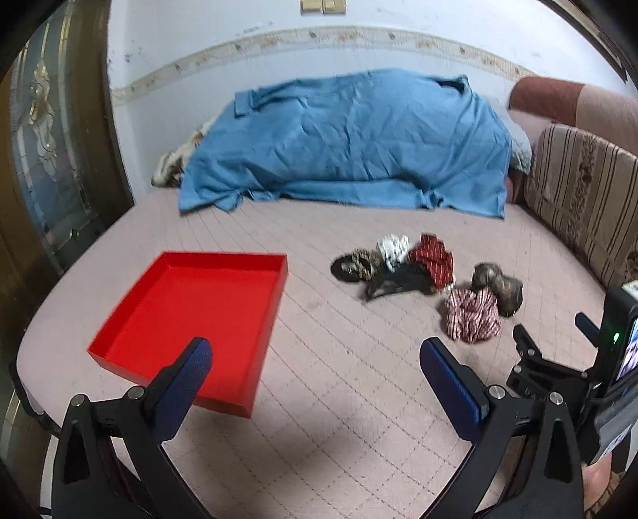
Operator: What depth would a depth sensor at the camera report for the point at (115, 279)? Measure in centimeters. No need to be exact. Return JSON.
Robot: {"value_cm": 38}
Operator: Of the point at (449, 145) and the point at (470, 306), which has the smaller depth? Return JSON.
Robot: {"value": "point at (470, 306)"}
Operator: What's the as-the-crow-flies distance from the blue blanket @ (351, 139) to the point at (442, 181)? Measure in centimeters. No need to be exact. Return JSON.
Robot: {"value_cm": 28}
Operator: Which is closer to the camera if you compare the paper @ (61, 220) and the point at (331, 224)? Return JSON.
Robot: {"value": null}
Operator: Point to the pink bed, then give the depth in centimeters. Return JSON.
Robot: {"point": [319, 399], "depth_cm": 22}
